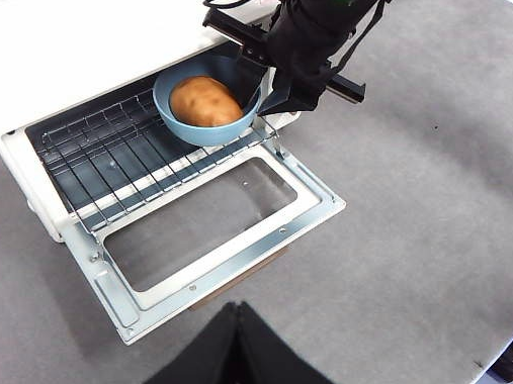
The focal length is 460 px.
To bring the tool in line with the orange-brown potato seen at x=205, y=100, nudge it left.
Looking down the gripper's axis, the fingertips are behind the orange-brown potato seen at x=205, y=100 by 42.5 cm.
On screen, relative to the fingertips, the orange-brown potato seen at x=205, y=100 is higher.
